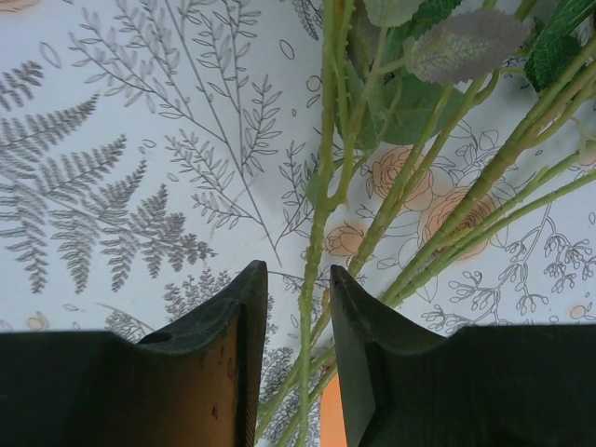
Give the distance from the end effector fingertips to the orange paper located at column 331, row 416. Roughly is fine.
About 13 centimeters
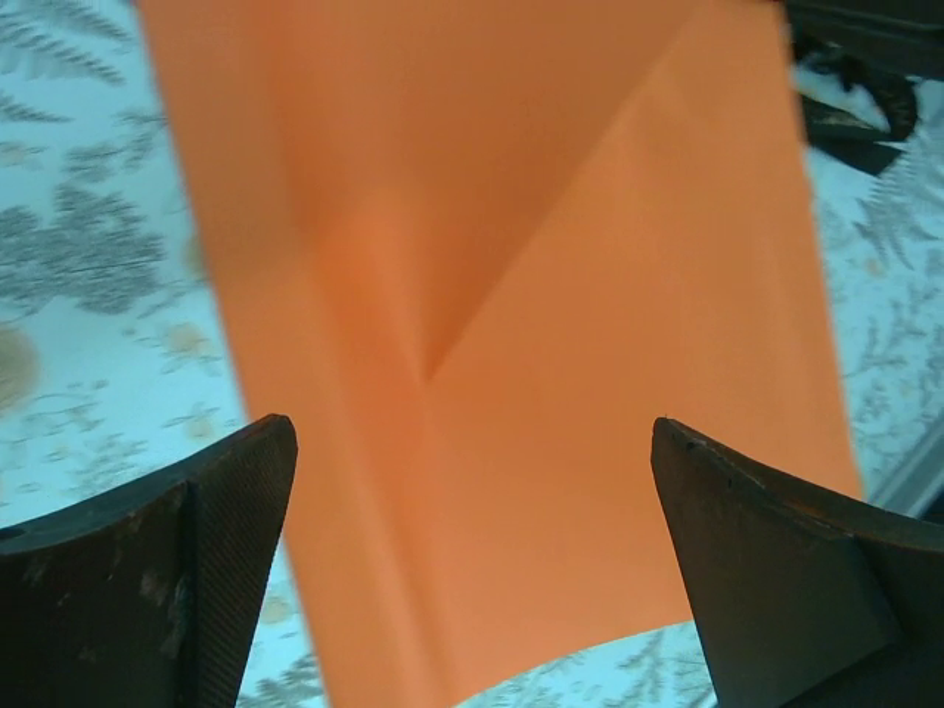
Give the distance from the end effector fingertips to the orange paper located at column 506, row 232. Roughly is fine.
About 18 centimeters
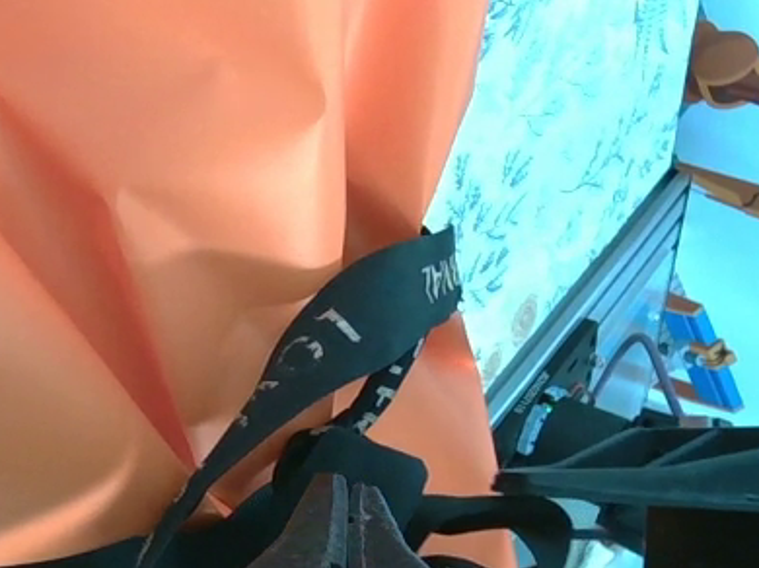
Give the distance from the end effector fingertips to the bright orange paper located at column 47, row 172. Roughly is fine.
About 8 centimeters
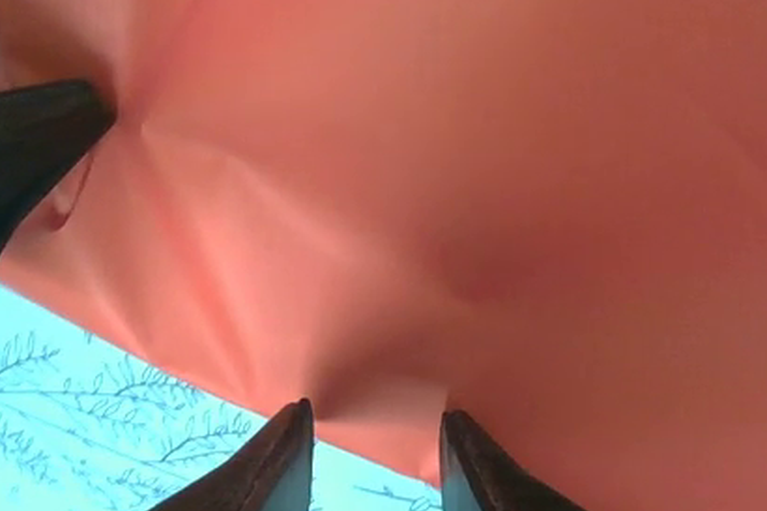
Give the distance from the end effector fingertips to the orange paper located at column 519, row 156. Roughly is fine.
About 6 centimeters
